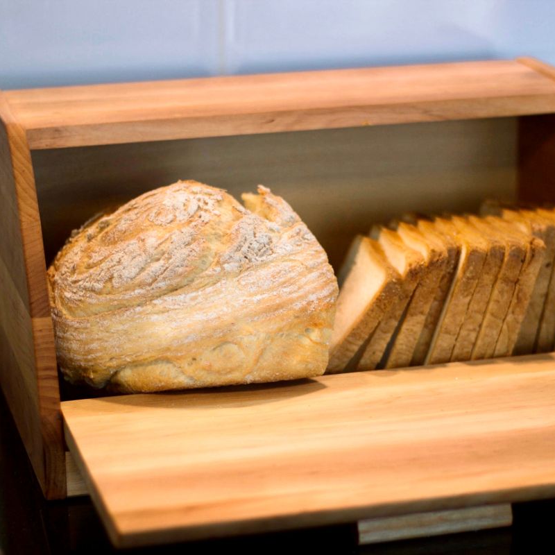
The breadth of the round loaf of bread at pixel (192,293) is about 17.4 centimetres.
